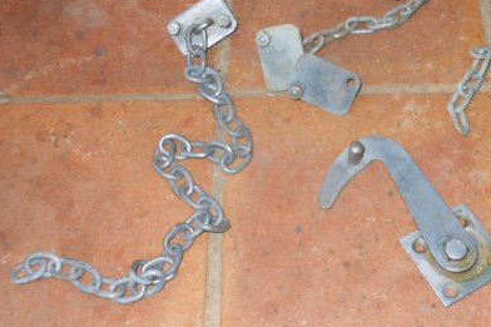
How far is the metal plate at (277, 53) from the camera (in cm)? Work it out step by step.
Endpoints: (280, 24), (280, 92)
Actual size ~ 5.2 cm
Apparent size = 92 - 24 = 68 px
Focal length ~ 810 px
Depth = focal length * actual size / apparent size = 810 * 5.2 / 68 = 61.9 cm
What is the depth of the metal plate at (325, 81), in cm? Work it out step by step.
Endpoints: (294, 68), (358, 94)
Actual size ~ 5.6 cm
Apparent size = sqrt((358 - 294)**2 + (94 - 68)**2) = 69 px
Depth = focal length * actual size / apparent size = 810 * 5.6 / 69 = 65.7 cm
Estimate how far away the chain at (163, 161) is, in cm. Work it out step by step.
Endpoints: (207, 25), (17, 284)
Actual size ~ 24.7 cm
Apparent size = sqrt((207 - 17)**2 + (284 - 25)**2) = 321 px
Depth = focal length * actual size / apparent size = 810 * 24.7 / 321 = 62.3 cm
